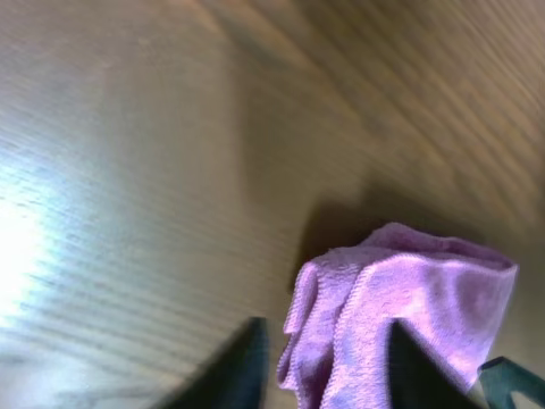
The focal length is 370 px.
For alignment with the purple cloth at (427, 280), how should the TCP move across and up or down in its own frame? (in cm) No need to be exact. Right 6 cm / down 6 cm
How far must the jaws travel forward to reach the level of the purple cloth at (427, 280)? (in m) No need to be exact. 0.10 m
